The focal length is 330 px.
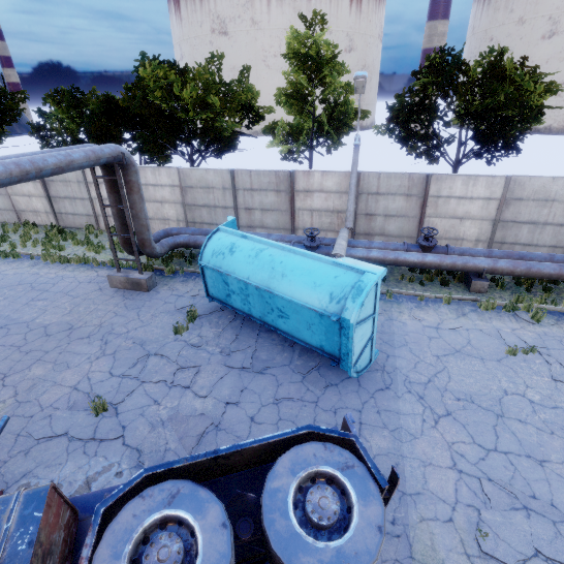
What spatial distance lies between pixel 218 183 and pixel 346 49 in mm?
72833

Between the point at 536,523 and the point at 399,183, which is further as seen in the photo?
the point at 399,183

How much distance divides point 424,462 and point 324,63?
17.8 m

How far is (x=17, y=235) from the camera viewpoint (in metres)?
18.9

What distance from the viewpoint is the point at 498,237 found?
14.0 metres

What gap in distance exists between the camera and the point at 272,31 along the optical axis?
6446cm

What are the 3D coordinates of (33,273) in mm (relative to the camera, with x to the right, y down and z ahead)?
(-10882, -426, 14485)

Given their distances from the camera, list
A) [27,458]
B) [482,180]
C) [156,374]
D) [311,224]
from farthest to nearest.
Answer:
[311,224]
[482,180]
[156,374]
[27,458]

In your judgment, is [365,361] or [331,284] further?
[365,361]

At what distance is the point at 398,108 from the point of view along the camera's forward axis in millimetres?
15402

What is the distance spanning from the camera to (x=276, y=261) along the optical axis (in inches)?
356

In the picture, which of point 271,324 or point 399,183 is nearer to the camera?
point 271,324

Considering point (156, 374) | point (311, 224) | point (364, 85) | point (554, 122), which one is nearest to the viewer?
point (156, 374)

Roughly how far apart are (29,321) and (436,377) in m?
12.8

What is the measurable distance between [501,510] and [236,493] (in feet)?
16.2

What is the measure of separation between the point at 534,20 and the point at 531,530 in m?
87.6

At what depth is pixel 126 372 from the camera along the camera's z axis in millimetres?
9031

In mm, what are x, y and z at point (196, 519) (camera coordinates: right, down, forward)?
(-841, 2328, 3391)

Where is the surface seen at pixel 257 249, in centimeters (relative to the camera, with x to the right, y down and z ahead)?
(-71, -98, 960)

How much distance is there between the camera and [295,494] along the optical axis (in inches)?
147

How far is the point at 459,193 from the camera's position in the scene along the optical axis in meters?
13.5

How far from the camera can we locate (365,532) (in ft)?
11.0

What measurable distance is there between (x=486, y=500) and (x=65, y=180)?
22.0m
